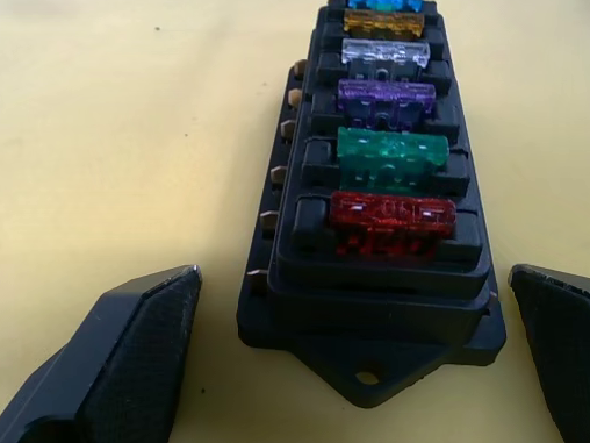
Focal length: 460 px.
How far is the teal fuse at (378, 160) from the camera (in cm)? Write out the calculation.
Physical size ≈ 2.0 cm
Opposite edges: (338, 157), (442, 166)
Size in the image = sqrt((442 - 338)^2 + (166 - 157)^2) = 104 px
Distance = focal length * physical size / size in the image = 460 * 2.0 / 104 = 8.8 cm
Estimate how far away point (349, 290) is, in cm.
8.1
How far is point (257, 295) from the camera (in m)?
0.091
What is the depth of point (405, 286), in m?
0.080
